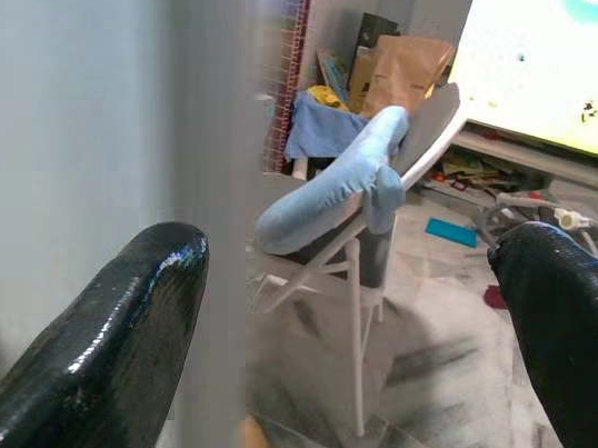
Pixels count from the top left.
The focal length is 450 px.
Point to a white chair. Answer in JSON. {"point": [406, 158]}
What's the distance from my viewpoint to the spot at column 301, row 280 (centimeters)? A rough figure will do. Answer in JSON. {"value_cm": 84}
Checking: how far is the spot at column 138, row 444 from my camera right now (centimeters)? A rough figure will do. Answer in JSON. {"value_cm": 7}
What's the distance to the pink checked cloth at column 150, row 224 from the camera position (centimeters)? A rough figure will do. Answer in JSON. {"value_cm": null}
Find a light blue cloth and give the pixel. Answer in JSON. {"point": [328, 186]}
